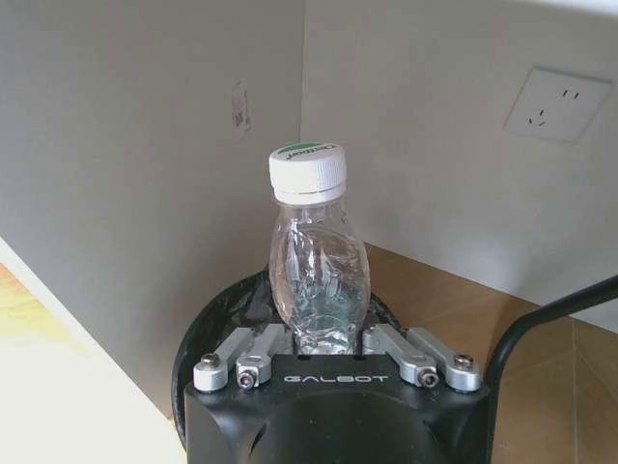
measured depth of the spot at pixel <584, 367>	63.8cm
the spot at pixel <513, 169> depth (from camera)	52.8cm
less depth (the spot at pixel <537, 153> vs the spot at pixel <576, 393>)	The spot at pixel <537, 153>
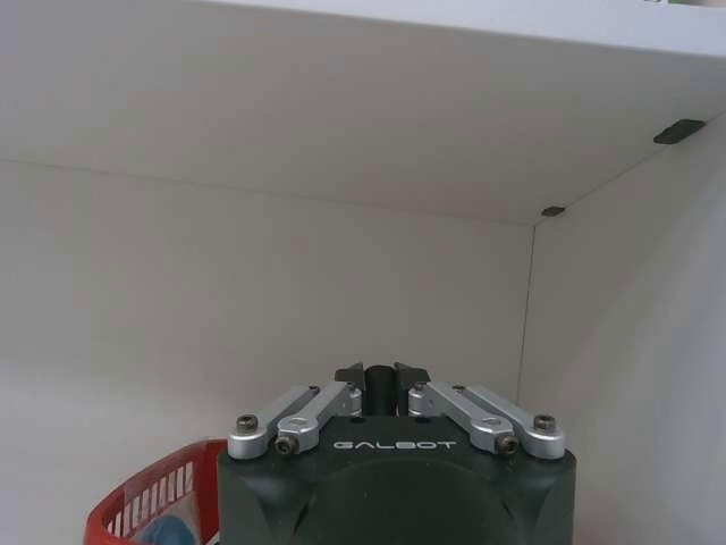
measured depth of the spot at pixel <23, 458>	37.2cm
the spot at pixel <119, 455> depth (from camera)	37.0cm
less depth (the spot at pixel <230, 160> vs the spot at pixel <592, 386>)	The spot at pixel <592, 386>
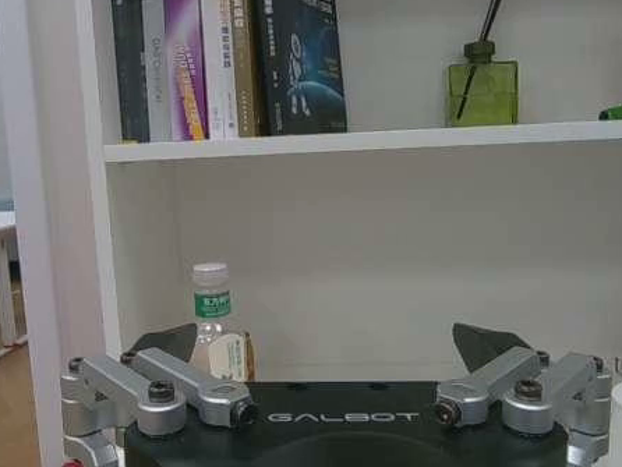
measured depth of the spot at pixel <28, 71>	81.1cm
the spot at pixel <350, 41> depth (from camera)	77.1cm
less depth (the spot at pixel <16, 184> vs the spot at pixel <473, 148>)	The spot at pixel <473, 148>
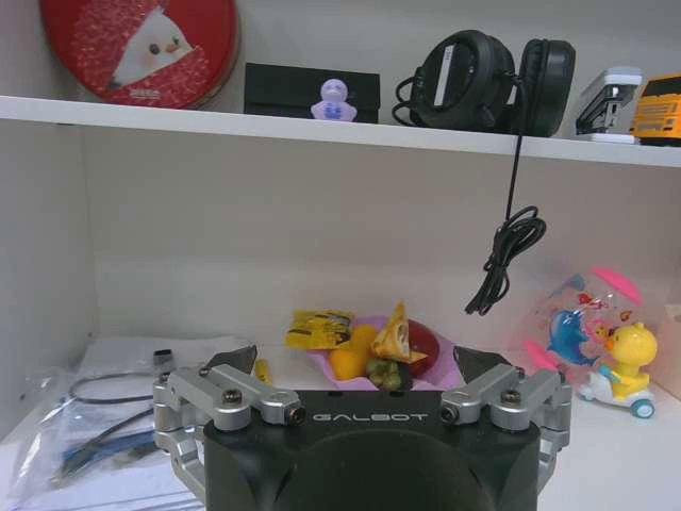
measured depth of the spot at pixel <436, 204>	65.0cm
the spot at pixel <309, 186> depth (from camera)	62.6cm
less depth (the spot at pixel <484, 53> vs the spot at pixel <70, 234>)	The spot at pixel <484, 53>
